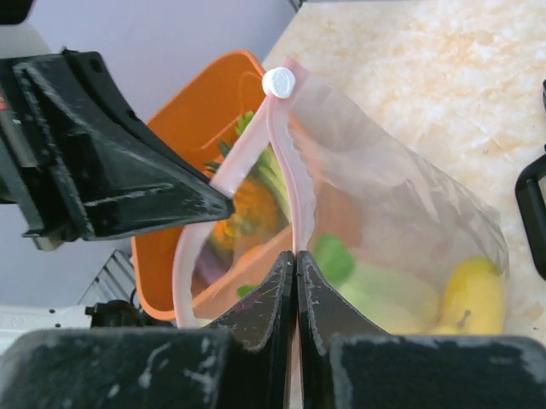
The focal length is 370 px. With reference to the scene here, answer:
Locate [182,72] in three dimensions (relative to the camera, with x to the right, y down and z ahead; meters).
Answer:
(-0.189, -0.279, 0.803)

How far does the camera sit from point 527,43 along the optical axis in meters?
0.481

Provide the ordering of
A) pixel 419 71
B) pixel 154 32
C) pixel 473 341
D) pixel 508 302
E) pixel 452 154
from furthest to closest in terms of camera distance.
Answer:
pixel 154 32 > pixel 419 71 > pixel 452 154 > pixel 508 302 > pixel 473 341

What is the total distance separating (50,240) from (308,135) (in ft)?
0.479

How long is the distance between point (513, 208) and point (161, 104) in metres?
0.677

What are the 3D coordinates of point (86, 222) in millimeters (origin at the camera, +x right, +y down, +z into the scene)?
(-103, 10, 213)

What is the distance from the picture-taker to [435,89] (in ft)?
1.764

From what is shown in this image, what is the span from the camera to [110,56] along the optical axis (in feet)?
2.317

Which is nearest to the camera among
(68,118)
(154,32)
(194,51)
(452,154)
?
(68,118)

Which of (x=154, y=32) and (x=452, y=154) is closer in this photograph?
(x=452, y=154)

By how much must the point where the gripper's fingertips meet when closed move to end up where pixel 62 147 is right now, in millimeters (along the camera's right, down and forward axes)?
(-117, -51, 50)

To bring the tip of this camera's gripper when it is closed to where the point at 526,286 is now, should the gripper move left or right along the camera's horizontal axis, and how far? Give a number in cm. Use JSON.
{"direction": "right", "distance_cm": 25.7}

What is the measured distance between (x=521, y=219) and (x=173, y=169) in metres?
0.385

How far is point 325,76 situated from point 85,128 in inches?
22.84

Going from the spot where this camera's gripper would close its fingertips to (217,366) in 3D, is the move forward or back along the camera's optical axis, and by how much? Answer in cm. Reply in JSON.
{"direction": "back", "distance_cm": 11.5}

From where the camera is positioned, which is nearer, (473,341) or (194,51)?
(473,341)

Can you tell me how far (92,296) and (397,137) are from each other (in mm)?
701

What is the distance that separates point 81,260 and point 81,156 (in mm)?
689

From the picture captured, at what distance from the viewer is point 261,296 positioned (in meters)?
0.096

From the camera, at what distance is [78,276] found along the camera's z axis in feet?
2.679

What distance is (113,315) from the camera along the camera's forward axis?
525mm

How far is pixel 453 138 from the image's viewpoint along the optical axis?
19.12 inches

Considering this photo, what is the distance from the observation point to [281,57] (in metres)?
0.810

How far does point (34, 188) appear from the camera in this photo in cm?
20.2

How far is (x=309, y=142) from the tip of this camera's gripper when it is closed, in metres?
0.073

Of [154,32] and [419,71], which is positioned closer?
[419,71]

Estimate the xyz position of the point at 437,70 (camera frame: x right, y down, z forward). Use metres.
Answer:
(0.256, -0.209, 0.552)
